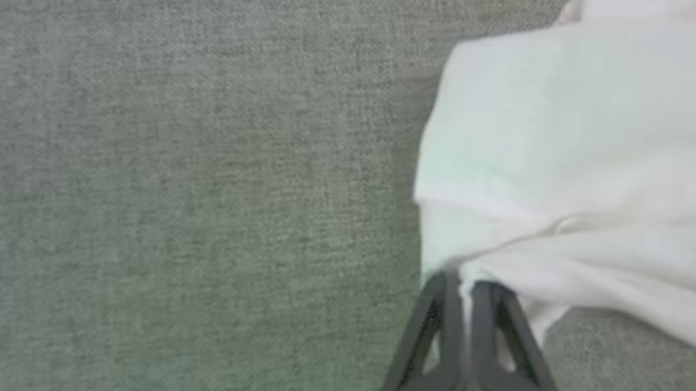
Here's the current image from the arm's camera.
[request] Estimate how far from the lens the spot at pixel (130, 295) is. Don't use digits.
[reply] one hundred twenty-eight millimetres
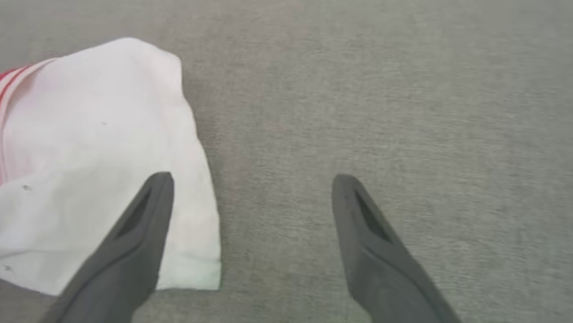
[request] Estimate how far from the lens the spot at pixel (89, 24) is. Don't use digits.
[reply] two hundred seventy-eight millimetres
